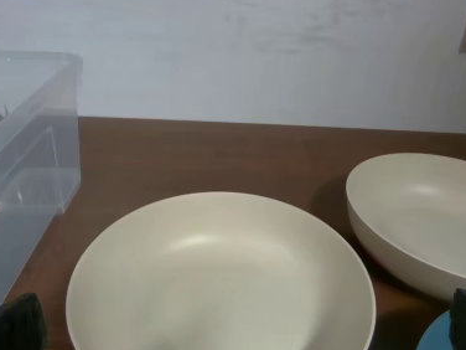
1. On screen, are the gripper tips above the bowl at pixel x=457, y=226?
No
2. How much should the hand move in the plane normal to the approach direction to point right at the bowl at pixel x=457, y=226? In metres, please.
Right by 0.226 metres, down by 0.157 metres
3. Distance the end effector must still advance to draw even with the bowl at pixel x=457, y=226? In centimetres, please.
28.3 centimetres
